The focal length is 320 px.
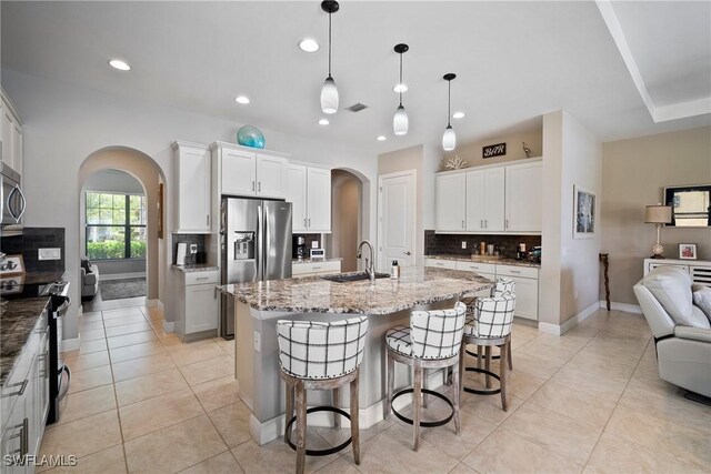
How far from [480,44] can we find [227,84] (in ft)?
8.22

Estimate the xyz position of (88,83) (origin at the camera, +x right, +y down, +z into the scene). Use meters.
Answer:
(-2.84, -1.63, 3.42)

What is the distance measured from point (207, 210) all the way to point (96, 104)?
1598 millimetres

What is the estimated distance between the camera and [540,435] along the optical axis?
2.13 metres

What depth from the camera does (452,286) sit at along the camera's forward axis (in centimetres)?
255

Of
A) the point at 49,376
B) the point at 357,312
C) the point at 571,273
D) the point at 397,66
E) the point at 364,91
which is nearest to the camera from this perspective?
the point at 357,312

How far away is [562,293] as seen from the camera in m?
4.11

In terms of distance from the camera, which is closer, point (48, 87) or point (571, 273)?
point (48, 87)

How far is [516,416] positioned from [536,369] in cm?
100

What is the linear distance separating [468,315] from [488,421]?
78cm

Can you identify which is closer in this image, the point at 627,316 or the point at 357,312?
the point at 357,312

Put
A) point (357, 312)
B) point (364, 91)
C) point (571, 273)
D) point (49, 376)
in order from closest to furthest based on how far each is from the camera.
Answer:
point (357, 312), point (49, 376), point (364, 91), point (571, 273)

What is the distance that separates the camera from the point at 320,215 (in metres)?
5.32

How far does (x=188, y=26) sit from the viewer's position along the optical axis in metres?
2.46

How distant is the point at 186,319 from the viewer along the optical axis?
3.77 metres

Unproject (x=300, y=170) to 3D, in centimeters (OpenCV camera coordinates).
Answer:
(-87, -105, 506)

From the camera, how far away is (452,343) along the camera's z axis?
1988 millimetres

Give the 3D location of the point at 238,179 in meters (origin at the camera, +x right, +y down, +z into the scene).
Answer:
(-1.52, -0.75, 4.16)

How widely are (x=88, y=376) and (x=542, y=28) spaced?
4.79 m

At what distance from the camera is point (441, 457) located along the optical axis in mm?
1914

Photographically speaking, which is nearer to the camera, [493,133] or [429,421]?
[429,421]

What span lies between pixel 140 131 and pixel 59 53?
1075 millimetres

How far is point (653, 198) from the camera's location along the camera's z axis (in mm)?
4871
